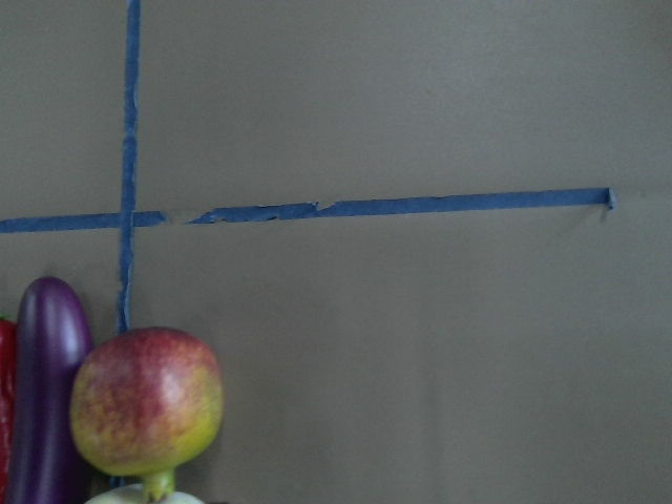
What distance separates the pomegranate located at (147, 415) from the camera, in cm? Approximately 23 cm.
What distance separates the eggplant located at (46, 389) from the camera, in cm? Approximately 27 cm.
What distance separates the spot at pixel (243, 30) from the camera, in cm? Approximately 34 cm.
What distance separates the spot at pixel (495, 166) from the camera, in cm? Approximately 31 cm.
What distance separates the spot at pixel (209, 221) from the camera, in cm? Approximately 32 cm.
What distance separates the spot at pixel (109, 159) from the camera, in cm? Approximately 33 cm.
